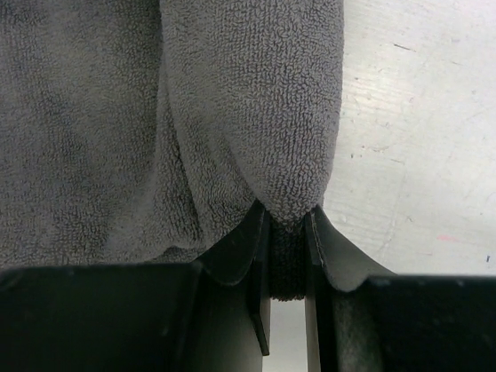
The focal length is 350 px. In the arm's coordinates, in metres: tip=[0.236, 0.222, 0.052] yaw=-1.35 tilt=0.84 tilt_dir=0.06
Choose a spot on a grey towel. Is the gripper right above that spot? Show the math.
Grey towel: at (171, 75)
Where the gripper would land: (288, 206)
Gap right in the image: about -0.048 m
Gap up in the image: about 0.056 m
Image right, in the arm's axes = (cos(yaw), sin(yaw)) = (cos(-1.35), sin(-1.35)) = (0.219, -0.976)
Image up, in the arm's axes = (-sin(yaw), cos(yaw)) = (0.976, 0.219)
Move = gap right * image right + gap up * image up = -0.048 * (0.219, -0.976) + 0.056 * (0.976, 0.219) = (0.044, 0.059) m
New position = tip + move = (0.236, 0.222) + (0.044, 0.059) = (0.280, 0.281) m
Distance to move = sqrt(0.044^2 + 0.059^2) = 0.074 m
Lined up (within 0.02 m)? 0.074 >= 0.02, so no
